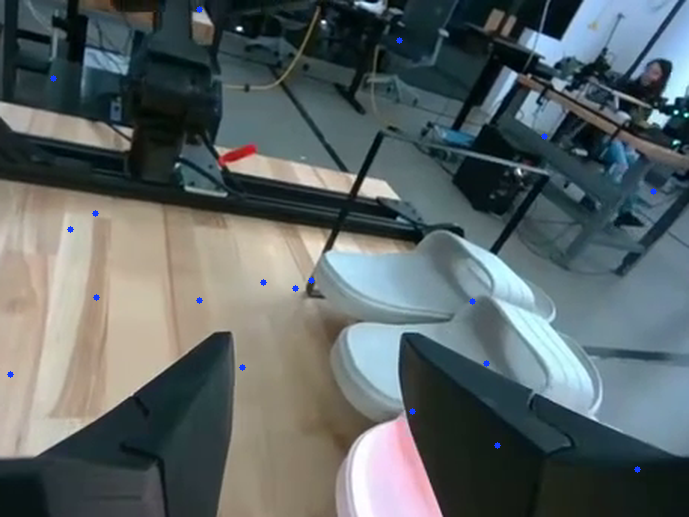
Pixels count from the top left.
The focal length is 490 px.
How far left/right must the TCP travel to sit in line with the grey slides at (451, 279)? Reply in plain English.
Roughly 14.6 cm to the right for the grey slides at (451, 279).
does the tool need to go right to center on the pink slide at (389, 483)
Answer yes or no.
Yes
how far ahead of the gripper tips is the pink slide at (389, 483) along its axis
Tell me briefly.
The pink slide at (389, 483) is 11.7 cm ahead.
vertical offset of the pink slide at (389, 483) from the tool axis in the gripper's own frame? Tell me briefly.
The pink slide at (389, 483) is 15.2 cm down.
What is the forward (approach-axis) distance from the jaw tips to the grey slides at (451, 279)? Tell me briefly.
Around 32.7 cm forward.
